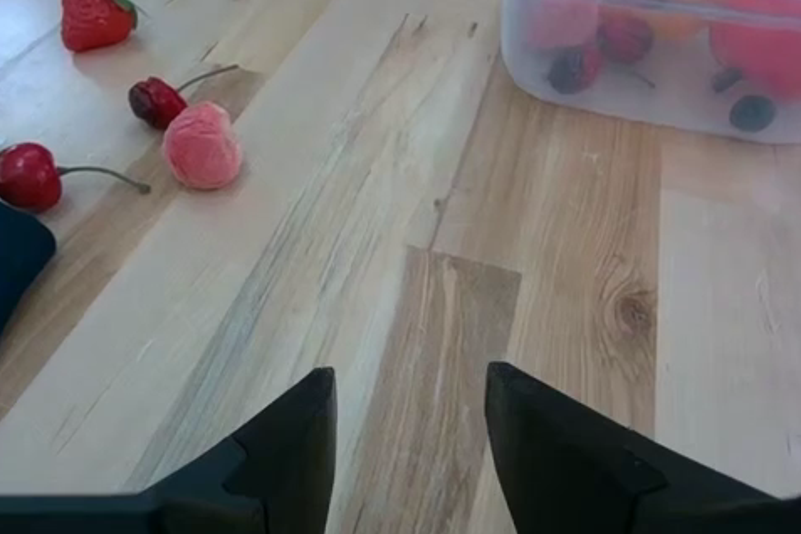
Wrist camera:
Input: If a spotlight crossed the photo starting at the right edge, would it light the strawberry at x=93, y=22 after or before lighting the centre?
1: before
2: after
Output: 2
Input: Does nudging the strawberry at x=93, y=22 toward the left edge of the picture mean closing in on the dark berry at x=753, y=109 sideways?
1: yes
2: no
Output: 2
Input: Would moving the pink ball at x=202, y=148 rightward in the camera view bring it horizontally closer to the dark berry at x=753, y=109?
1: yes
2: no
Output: 1
